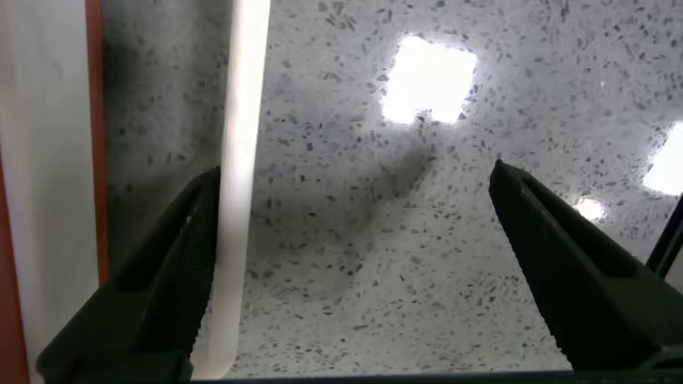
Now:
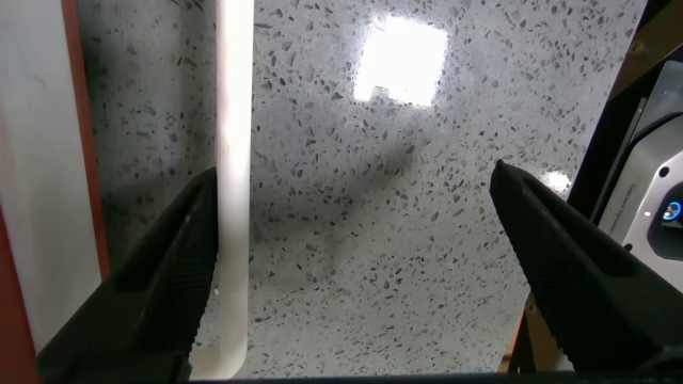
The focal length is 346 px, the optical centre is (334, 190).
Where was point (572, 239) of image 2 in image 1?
on the gripper
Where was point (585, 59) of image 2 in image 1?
out of view
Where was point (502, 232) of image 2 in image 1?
hidden
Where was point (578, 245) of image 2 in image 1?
on the gripper
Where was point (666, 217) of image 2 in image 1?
out of view
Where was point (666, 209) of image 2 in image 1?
out of view
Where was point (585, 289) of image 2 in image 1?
on the gripper
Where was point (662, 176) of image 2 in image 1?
out of view
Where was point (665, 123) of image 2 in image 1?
out of view
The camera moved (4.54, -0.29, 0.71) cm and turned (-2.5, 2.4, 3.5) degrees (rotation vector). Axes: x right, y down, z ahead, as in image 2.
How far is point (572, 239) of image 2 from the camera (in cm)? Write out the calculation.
In image 1: it moves with the camera, so can't triangulate
Depth: about 8.6 cm
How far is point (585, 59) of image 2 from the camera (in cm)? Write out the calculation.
In image 1: out of view, so can't triangulate
Depth: about 16.0 cm
